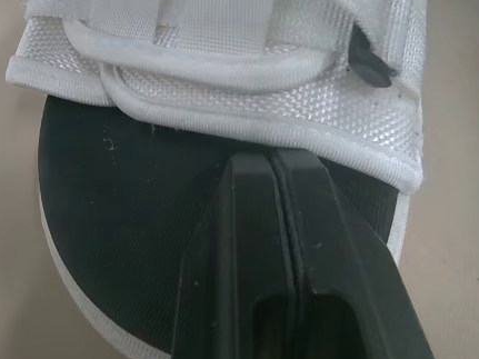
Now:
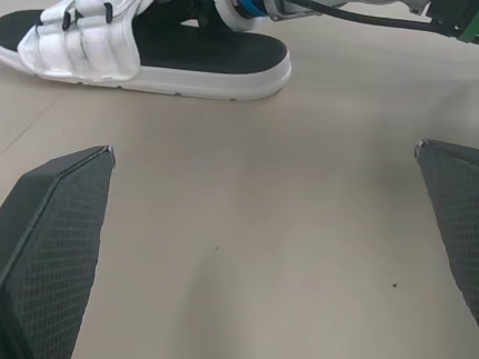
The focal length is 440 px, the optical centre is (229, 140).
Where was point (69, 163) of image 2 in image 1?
on the gripper
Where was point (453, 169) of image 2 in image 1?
on the gripper
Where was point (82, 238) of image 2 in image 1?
on the gripper
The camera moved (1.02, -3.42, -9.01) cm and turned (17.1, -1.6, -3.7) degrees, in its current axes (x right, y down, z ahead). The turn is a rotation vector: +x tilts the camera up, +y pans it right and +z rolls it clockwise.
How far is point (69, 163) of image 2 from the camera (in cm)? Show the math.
Same point in image 1: it moves with the camera, so can't triangulate
Depth by eye ~ 8.1 cm
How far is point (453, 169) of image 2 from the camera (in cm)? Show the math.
Same point in image 1: it moves with the camera, so can't triangulate
Depth by eye ~ 8.5 cm
